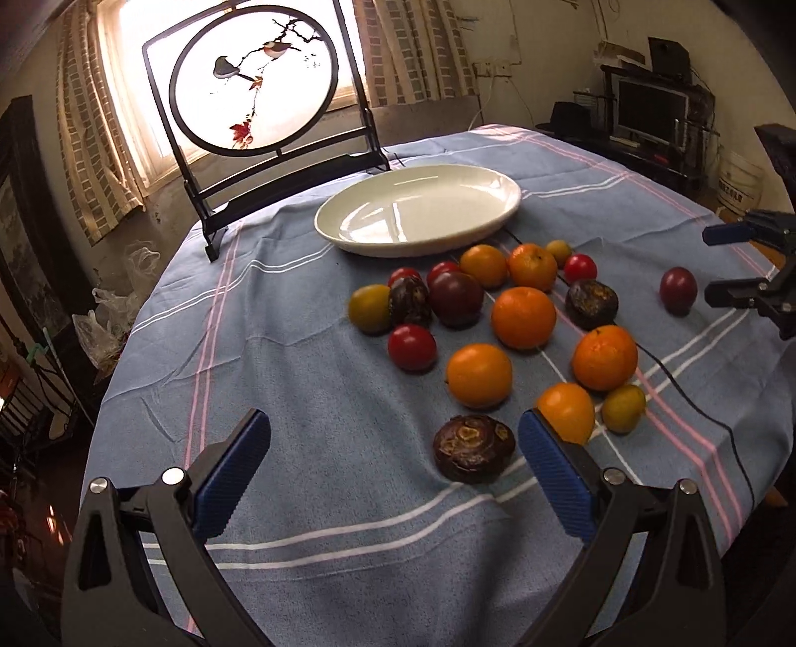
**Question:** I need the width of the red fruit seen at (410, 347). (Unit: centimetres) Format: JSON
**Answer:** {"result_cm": 3.2}

